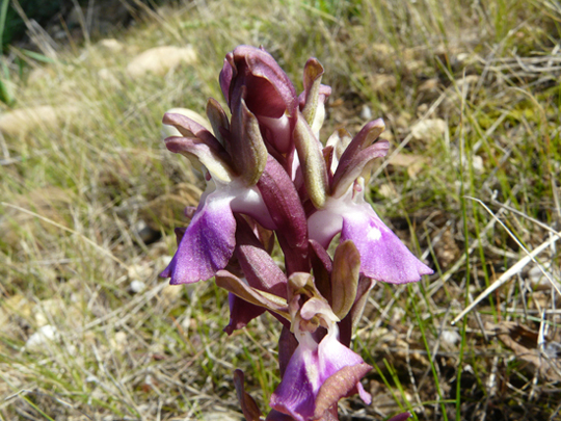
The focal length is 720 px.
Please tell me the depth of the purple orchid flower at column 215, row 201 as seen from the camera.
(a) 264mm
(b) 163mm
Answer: b
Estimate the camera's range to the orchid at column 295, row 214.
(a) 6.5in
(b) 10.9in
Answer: a
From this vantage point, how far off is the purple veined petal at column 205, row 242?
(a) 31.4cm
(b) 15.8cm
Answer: b
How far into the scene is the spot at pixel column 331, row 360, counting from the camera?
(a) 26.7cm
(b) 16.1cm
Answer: b
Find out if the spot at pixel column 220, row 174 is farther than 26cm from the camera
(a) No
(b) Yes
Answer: a
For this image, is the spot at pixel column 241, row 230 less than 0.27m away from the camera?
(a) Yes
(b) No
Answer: a
